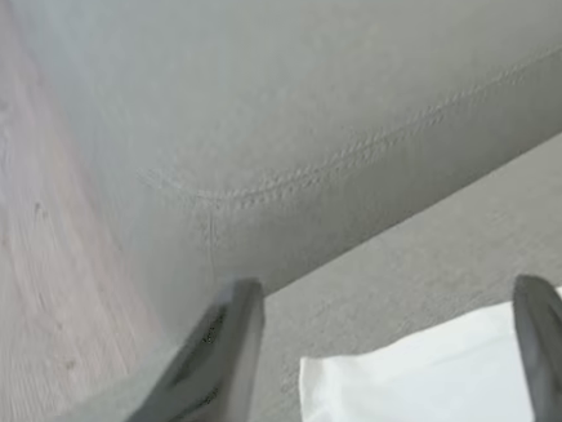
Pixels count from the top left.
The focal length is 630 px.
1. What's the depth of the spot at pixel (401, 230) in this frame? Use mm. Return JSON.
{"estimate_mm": 311}
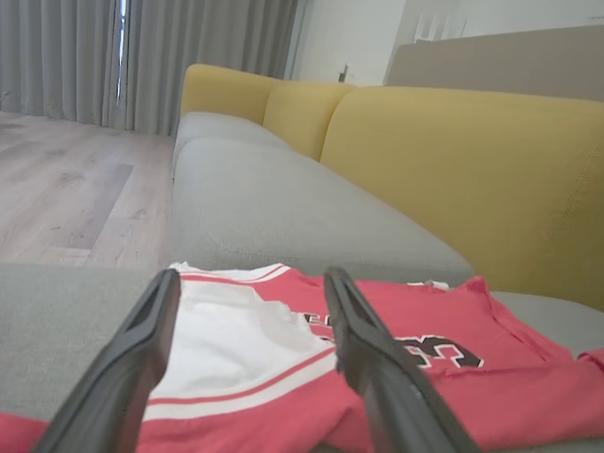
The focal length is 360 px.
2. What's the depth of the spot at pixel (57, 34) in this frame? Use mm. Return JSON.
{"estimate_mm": 2805}
